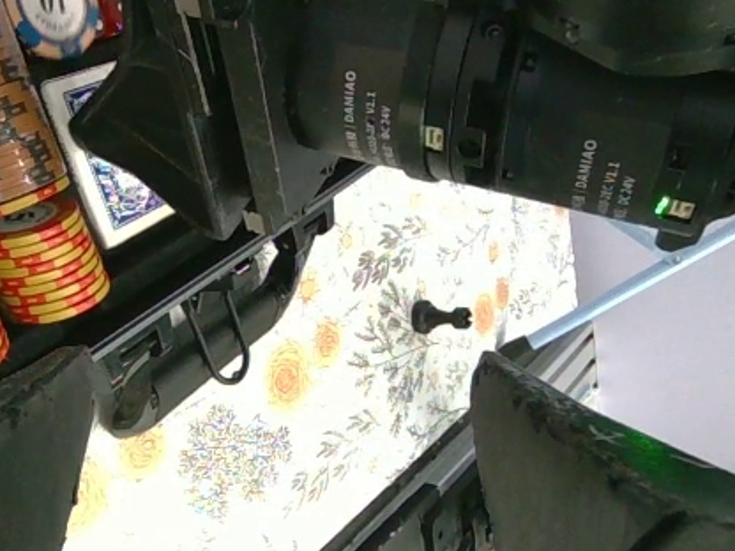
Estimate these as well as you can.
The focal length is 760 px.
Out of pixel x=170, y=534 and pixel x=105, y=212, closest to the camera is pixel x=105, y=212.
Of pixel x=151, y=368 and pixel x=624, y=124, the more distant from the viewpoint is pixel x=151, y=368.
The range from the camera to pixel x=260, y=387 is 399 mm.
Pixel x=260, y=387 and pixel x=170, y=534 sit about 89 mm from each other.
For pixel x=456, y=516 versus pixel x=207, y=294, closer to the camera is pixel x=207, y=294.
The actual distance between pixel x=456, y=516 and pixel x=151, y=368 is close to 335 mm.
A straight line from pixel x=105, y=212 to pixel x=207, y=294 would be 66 mm long.
